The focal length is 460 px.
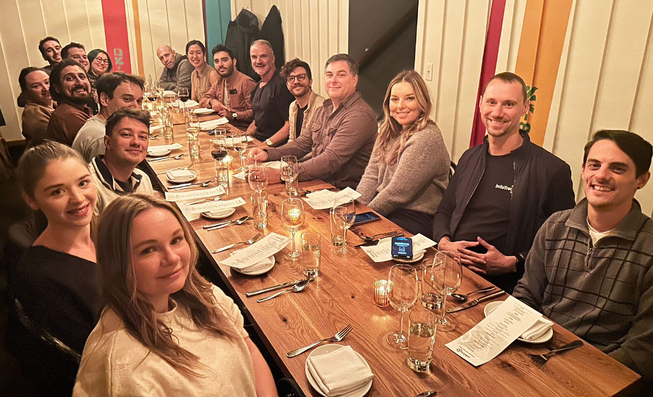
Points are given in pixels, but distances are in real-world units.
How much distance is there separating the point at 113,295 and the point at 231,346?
0.35 m

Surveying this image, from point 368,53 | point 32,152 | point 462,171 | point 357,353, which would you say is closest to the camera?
point 357,353

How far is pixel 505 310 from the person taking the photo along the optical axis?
4.68 ft

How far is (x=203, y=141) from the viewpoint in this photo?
3.61m

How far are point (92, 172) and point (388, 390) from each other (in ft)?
5.59

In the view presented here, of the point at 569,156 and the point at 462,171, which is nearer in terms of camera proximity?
the point at 462,171

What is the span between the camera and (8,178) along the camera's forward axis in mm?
5184

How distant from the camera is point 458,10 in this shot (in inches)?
135

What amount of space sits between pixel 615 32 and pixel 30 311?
118 inches

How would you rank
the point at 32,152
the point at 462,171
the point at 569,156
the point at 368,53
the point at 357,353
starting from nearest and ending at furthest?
the point at 357,353, the point at 32,152, the point at 462,171, the point at 569,156, the point at 368,53

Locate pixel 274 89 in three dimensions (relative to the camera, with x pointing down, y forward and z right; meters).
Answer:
(-1.06, 4.43, -0.50)

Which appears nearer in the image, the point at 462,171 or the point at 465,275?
the point at 465,275

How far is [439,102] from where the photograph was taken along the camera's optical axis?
373cm

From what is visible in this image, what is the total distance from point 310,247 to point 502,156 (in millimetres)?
1146

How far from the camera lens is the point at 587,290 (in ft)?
5.18

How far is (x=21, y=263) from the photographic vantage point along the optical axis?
1.36 m

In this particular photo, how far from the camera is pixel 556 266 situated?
166 cm

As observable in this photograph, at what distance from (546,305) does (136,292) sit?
143 cm

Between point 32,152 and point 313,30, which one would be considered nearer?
point 32,152

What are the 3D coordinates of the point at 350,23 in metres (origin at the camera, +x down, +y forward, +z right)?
(-1.83, 4.76, 0.25)

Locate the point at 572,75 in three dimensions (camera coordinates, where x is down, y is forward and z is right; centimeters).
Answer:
(-75, 277, 150)

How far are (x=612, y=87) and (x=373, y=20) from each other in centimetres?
272

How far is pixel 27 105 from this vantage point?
4.35m
